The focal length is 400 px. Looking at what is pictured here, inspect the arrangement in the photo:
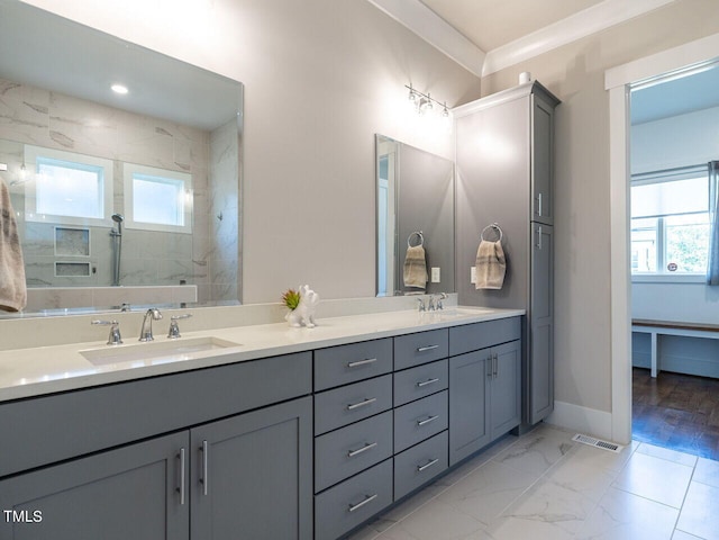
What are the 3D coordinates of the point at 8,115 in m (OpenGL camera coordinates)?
(-1.10, 0.48, -1.24)

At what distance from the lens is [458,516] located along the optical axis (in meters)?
1.73

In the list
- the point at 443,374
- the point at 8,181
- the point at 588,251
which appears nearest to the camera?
the point at 8,181

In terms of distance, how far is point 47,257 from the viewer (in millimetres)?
1313

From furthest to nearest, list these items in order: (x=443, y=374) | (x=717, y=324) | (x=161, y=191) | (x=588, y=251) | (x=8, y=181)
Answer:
(x=717, y=324) > (x=588, y=251) > (x=443, y=374) > (x=161, y=191) > (x=8, y=181)

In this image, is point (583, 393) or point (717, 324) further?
point (717, 324)

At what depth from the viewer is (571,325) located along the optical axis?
8.87 ft

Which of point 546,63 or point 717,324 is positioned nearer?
point 546,63

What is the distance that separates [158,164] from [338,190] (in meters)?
0.91

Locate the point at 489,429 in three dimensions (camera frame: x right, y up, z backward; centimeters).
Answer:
(72, -88, -220)

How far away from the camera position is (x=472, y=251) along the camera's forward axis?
2.81 m

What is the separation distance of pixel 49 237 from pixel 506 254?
2.39 m

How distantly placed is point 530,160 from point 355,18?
4.43ft

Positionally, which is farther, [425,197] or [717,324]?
[717,324]

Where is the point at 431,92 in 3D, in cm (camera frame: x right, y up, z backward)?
(50, 123, -277)

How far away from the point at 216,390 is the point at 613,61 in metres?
2.98

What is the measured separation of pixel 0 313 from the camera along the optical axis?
1229 millimetres

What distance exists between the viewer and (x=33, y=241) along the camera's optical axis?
129 cm

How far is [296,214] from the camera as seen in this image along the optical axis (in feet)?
6.46

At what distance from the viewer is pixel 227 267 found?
1.72m

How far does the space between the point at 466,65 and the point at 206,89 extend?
2.14m

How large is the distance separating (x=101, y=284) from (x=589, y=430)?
288 cm

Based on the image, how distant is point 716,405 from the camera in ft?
10.3
